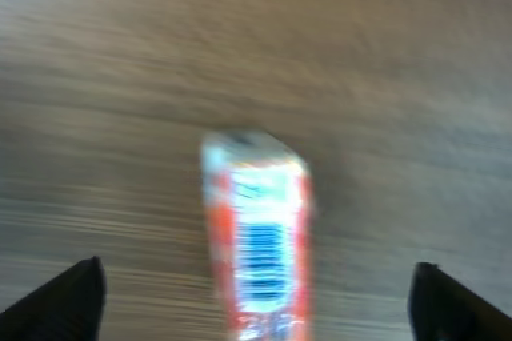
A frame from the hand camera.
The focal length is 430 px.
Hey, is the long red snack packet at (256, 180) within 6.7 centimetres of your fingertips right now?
yes
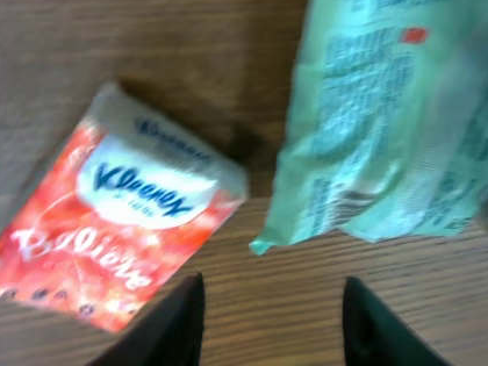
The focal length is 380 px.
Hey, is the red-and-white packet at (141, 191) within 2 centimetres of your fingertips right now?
no
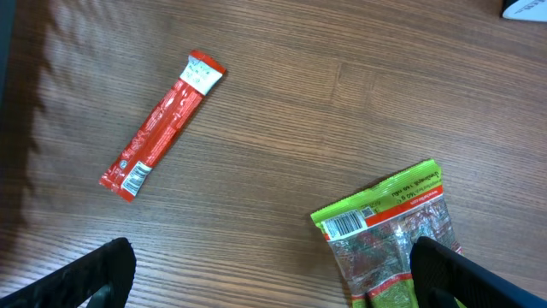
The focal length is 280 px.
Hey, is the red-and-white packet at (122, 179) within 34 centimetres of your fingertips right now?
yes
